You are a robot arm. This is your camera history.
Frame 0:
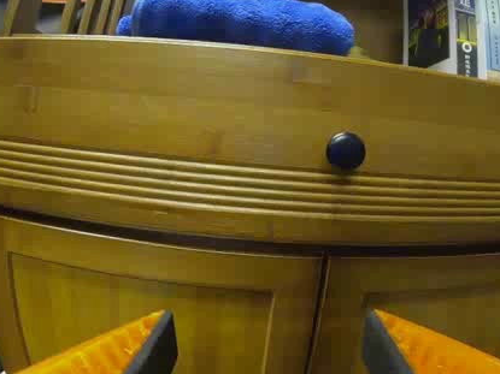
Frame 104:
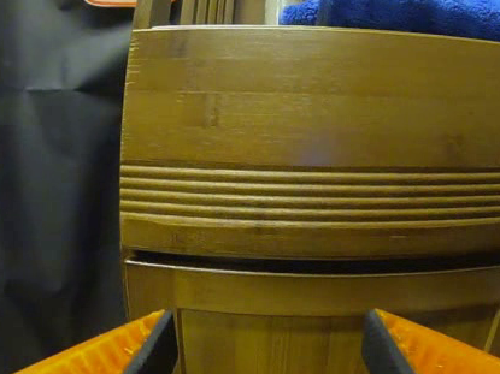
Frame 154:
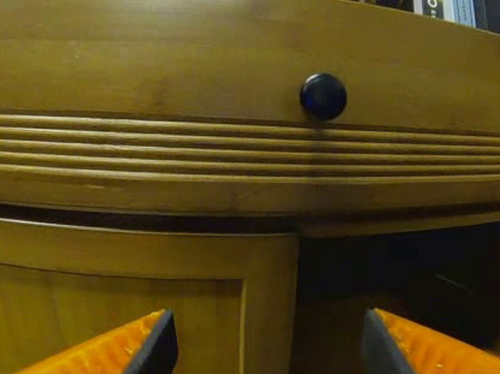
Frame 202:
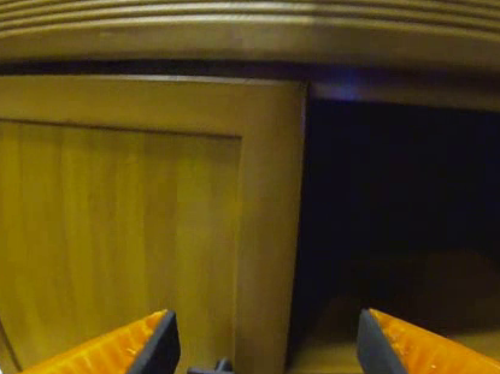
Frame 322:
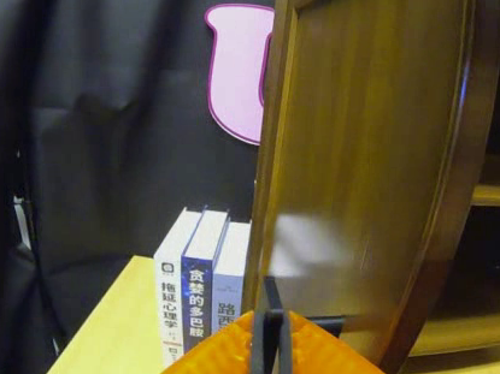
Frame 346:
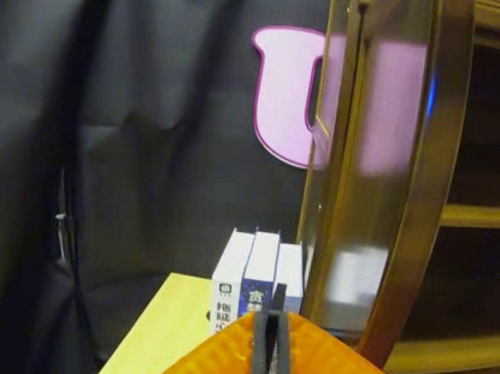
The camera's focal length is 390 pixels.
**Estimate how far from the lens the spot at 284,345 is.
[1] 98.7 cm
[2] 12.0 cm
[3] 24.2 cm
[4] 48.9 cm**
[2]

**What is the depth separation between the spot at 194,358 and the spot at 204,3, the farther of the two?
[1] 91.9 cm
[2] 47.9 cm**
[2]

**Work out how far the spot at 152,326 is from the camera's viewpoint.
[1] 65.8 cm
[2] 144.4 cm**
[1]

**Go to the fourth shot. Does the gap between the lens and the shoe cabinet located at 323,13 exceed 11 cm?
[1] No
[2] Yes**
[2]

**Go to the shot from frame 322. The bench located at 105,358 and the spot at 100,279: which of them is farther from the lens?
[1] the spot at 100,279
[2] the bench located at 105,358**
[1]

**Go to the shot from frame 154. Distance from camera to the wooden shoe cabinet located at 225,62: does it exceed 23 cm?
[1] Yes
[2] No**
[2]

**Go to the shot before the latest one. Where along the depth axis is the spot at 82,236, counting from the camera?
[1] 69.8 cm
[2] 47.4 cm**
[1]

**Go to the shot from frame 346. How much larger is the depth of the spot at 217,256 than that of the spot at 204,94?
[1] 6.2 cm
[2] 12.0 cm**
[2]

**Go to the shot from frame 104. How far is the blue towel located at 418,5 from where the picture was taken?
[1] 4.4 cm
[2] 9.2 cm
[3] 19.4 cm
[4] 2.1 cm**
[3]

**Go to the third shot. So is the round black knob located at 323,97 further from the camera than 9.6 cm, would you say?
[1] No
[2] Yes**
[2]

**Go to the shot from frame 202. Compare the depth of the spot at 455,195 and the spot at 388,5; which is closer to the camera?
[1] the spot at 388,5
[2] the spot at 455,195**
[1]

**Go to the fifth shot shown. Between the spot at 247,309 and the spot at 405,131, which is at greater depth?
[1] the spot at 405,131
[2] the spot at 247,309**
[2]

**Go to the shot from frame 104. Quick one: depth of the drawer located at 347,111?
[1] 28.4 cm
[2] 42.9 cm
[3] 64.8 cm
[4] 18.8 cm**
[4]

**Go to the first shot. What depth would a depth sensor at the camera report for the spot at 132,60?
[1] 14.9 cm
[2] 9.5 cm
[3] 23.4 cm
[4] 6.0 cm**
[3]

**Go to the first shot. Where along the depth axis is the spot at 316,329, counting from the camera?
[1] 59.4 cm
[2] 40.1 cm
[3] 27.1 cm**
[3]

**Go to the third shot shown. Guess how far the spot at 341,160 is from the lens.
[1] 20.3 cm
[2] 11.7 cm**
[1]

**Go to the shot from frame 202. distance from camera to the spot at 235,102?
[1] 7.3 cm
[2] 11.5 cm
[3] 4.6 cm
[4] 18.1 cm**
[4]

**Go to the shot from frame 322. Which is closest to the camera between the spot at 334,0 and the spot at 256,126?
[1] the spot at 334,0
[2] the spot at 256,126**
[1]

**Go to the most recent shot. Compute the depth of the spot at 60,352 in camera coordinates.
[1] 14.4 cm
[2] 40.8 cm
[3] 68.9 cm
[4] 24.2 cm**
[3]

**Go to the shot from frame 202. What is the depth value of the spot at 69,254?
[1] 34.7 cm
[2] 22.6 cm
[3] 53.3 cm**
[2]

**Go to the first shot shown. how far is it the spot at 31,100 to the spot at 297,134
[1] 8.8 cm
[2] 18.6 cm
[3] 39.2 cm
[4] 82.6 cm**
[2]

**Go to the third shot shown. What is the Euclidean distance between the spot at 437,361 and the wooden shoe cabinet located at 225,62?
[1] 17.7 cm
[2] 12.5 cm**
[1]

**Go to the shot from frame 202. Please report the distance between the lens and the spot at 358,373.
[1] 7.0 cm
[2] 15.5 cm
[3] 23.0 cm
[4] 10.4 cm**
[3]

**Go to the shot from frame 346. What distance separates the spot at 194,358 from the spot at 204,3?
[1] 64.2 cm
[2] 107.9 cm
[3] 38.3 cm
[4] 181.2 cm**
[1]

